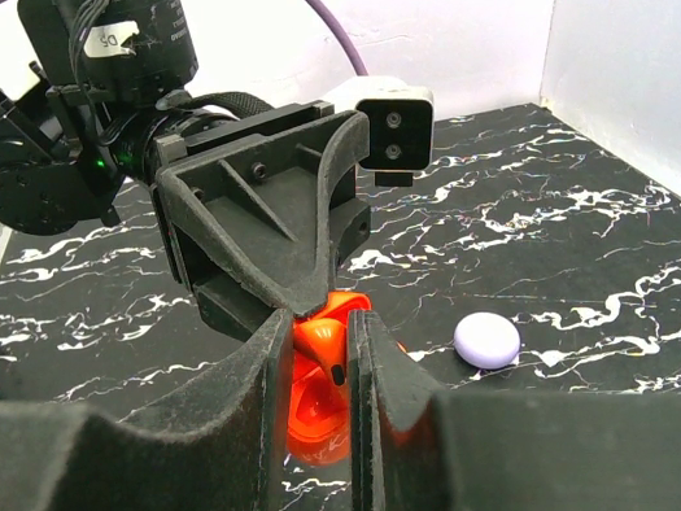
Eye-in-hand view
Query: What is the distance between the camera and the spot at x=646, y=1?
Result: Maybe 568mm.
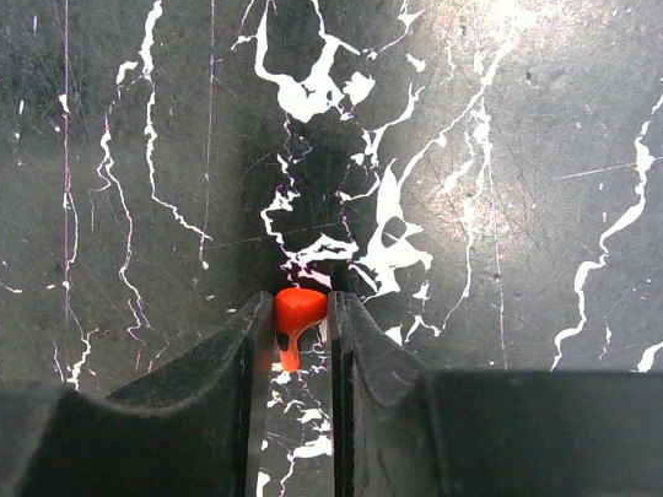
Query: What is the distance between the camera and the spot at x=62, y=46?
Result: Maybe 122mm.
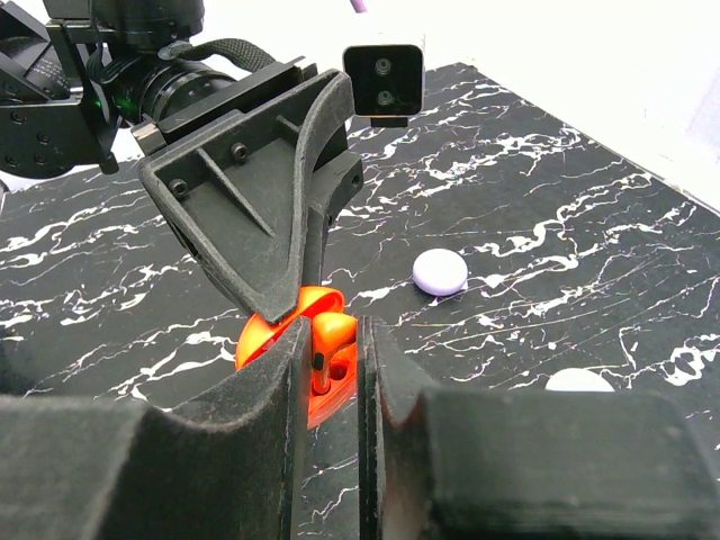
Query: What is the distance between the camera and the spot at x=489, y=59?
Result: Maybe 716mm.
